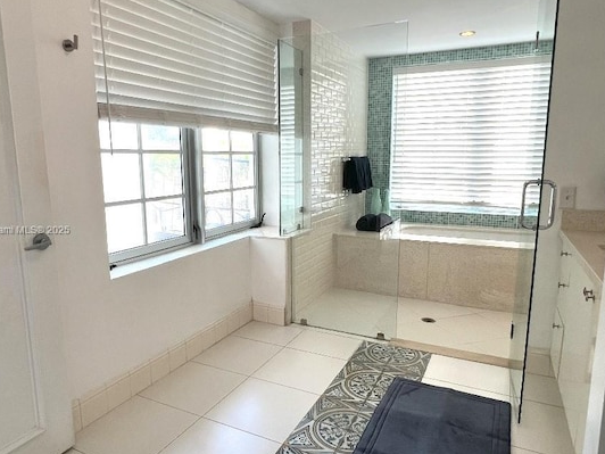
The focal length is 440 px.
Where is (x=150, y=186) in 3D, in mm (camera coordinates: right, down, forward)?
(-882, -237, 2504)

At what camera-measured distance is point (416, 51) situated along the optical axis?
4412 mm

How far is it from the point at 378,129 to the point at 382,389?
197 cm

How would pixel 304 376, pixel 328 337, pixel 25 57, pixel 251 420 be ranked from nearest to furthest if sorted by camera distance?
pixel 25 57 < pixel 251 420 < pixel 304 376 < pixel 328 337

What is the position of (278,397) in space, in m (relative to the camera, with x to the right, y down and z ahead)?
(-0.13, 0.90, 2.29)

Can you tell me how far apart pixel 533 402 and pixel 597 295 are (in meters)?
1.09

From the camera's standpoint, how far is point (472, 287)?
12.1 feet

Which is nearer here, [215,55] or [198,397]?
[198,397]

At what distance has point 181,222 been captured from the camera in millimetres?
2805

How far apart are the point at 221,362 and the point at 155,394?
469 millimetres

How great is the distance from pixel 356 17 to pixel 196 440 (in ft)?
9.68

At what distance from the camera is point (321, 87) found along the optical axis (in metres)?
3.37

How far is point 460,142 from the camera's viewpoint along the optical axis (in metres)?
4.44

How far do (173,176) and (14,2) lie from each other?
129 centimetres

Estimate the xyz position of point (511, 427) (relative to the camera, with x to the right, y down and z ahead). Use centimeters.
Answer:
(97, 94, 208)

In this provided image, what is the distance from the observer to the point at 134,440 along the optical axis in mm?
1932

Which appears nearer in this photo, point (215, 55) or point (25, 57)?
point (25, 57)

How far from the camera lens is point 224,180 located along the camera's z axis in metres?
3.11

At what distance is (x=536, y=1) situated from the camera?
301 centimetres

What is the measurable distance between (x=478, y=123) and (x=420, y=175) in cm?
73

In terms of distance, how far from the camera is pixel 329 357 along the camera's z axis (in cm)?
276

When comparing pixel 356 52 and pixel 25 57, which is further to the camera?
pixel 356 52

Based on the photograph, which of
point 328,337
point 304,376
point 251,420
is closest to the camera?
point 251,420
